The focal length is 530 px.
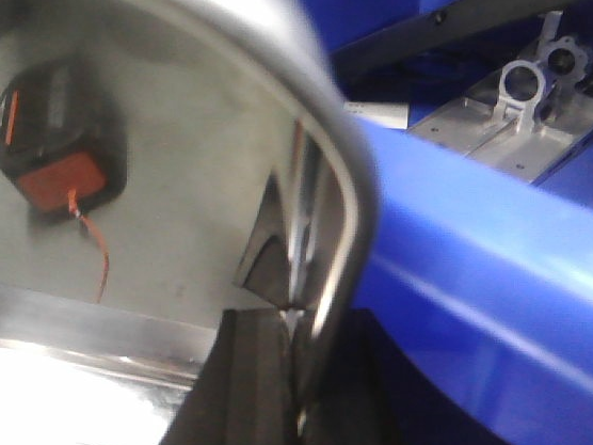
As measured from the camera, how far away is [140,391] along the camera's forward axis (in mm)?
231

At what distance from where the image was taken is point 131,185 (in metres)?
0.186

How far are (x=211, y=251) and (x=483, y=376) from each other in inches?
4.54

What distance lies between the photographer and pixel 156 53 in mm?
215

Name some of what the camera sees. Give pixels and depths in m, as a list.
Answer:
- blue bin wall (481, 284): 0.108 m

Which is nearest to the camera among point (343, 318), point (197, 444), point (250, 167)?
point (197, 444)

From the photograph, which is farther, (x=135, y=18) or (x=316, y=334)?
(x=135, y=18)

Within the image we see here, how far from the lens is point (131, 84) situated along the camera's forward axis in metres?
0.194

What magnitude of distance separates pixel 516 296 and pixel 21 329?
209mm

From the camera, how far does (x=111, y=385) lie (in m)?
0.229

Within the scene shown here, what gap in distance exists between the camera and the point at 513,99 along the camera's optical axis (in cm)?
37.5

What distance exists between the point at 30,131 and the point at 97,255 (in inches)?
3.84

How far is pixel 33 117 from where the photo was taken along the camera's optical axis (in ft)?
0.861

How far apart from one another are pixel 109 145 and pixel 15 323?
0.098 metres

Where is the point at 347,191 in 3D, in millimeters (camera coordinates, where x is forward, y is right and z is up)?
(92, 9, 5)

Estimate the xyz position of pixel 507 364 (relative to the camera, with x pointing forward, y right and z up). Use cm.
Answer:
(11.4, 4.5, -3.0)

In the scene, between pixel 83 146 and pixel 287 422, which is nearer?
pixel 287 422

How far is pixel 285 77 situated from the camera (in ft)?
0.266
